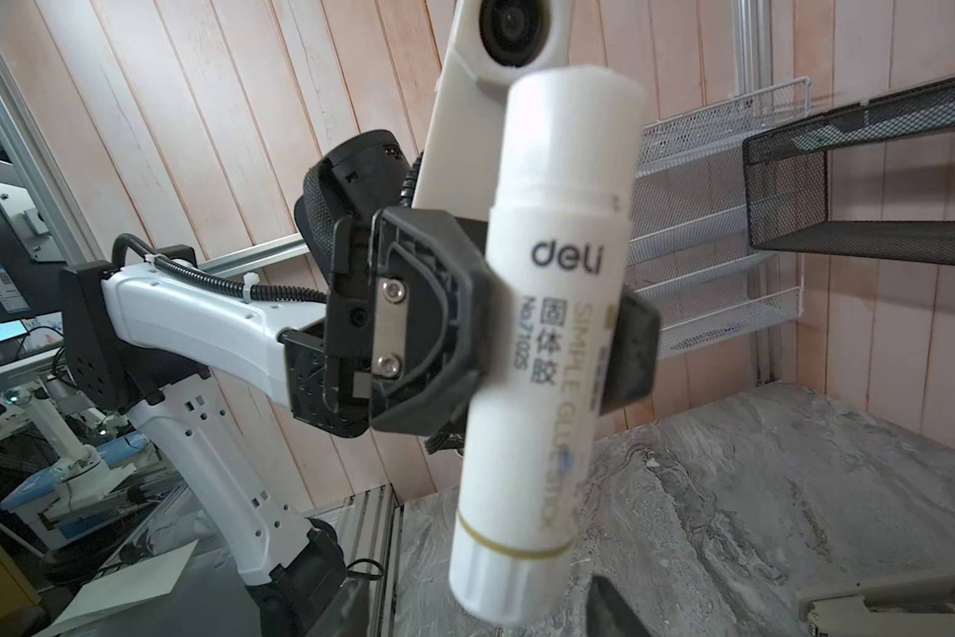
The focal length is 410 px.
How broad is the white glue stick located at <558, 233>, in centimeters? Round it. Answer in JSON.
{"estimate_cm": 2}
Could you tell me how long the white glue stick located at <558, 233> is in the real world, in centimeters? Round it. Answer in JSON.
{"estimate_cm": 9}
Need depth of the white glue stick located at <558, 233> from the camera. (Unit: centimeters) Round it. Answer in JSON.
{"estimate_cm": 6}
